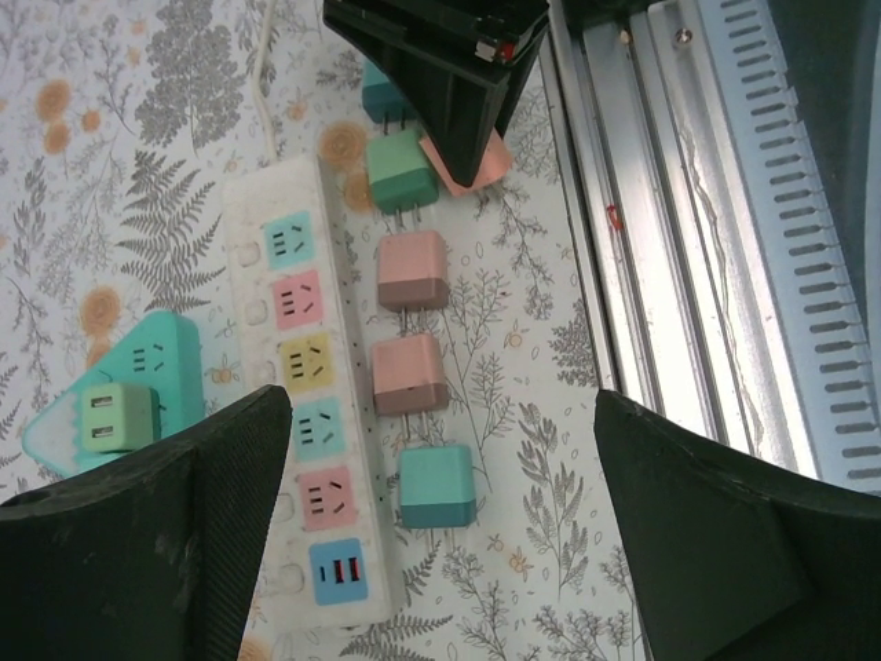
> If the image were flipped so that up becomes down, which side of the pale green plug at [108, 419] would the white power strip at [310, 455] be on, right or left?
right
> A curtain drawn across the picture starting from the left side would cover which first, the pale green plug at [108, 419] or the white power strip at [310, 455]?
the pale green plug
> If the image is covered over from the top downward, is the pale green plug at [108, 419] hidden before the aluminium rail at [661, 208]?
no
